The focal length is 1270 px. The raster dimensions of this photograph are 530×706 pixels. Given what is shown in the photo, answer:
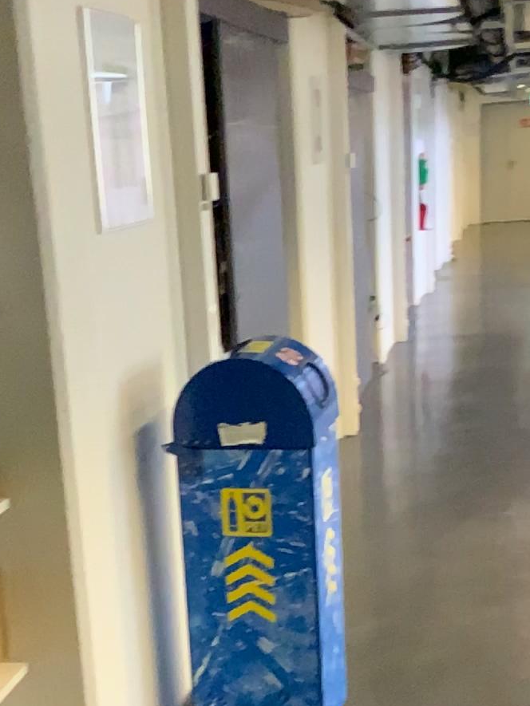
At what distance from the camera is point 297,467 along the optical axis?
10.9ft

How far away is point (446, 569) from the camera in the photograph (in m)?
4.71

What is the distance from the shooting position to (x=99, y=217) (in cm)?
321

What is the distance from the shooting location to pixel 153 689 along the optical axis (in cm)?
362

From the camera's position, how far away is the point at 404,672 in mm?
3846

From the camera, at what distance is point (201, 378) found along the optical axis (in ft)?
10.5

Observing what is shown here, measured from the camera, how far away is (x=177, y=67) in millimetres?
3798

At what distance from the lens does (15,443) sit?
282 centimetres

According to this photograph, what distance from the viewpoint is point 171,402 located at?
3.23m
